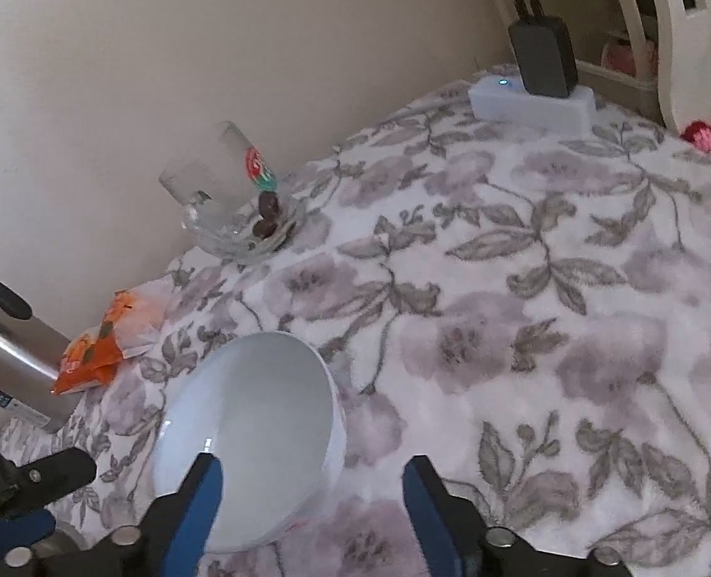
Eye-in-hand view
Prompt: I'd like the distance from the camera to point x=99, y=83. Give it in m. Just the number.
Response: 0.326

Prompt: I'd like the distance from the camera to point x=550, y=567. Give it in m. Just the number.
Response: 0.059

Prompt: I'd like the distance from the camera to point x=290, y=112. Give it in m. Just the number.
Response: 0.428

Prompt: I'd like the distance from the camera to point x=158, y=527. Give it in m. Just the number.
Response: 0.065

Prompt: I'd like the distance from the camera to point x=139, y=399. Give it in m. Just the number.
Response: 0.300

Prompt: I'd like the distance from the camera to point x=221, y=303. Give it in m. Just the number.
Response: 0.322

